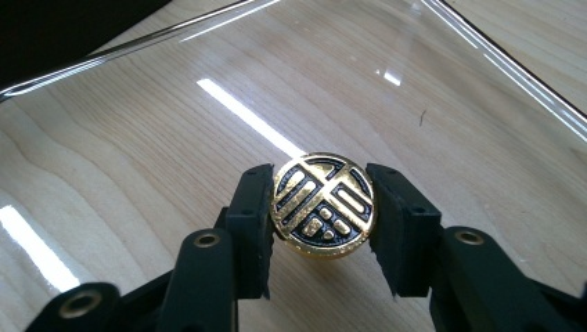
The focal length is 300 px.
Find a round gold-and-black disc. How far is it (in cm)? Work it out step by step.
Location: (323, 204)
Endpoints: (322, 152), (322, 256)
Apparent span = 256 - 152 = 104 px
Physical span: about 3.2 cm
Depth = focal length * physical span / apparent span = 300 * 3.2 / 104 = 9.2 cm
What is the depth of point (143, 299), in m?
0.061
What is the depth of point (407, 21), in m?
0.188
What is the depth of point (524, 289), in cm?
5.2
